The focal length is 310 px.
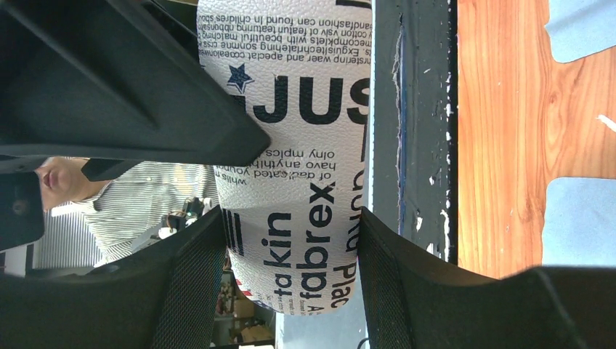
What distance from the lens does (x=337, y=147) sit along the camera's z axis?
11.0 centimetres

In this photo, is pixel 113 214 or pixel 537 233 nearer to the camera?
pixel 537 233

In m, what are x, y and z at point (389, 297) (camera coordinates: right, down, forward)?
(0.024, 0.036, 0.089)

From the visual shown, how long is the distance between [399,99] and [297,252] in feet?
0.84

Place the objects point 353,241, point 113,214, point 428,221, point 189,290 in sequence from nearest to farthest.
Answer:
point 189,290 < point 353,241 < point 428,221 < point 113,214

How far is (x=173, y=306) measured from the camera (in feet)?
0.27

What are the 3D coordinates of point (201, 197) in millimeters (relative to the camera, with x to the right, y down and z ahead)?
(-350, 83, 1053)

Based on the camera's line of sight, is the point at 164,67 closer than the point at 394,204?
Yes

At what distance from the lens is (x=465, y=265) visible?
0.25 meters

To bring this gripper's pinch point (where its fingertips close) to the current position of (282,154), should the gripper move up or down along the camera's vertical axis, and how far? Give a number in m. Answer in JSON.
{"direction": "up", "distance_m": 0.026}

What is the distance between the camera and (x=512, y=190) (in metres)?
0.21

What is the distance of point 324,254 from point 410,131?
225 mm

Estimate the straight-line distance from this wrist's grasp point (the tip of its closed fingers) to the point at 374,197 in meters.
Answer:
0.24

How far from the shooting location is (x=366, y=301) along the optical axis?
0.403 ft

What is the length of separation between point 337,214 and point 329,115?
39mm

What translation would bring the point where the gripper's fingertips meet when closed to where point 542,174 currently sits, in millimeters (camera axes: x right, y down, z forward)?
(154, -18, 44)

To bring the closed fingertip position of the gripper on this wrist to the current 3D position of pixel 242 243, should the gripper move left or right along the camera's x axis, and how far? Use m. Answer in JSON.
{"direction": "left", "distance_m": 0.020}

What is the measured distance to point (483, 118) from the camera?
0.23m

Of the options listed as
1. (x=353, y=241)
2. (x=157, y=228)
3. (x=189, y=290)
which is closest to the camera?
(x=189, y=290)

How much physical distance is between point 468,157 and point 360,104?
0.18m

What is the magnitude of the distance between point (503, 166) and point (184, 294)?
0.22 meters

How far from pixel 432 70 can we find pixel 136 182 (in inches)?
37.11

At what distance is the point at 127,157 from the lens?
3.96 inches

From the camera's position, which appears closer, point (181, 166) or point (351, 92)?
point (351, 92)

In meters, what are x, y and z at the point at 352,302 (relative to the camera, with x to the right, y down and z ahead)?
(0.063, 0.171, 0.413)

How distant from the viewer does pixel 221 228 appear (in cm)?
12.9

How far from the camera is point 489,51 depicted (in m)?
0.23
